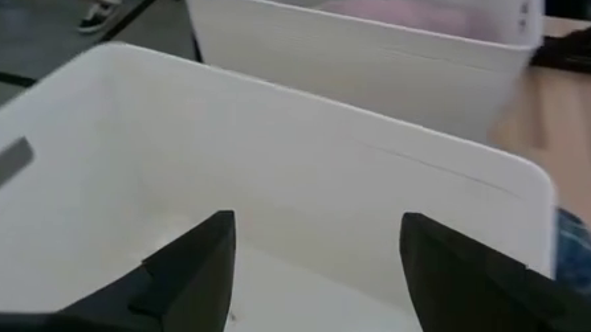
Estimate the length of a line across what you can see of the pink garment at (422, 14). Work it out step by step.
True size: about 17.7 cm
Opposite edges: (344, 0), (473, 24)
Apparent size = sqrt((473 - 344)^2 + (24 - 0)^2) = 131 px
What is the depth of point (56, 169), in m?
0.368
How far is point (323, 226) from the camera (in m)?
0.391
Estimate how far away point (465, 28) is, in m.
0.568
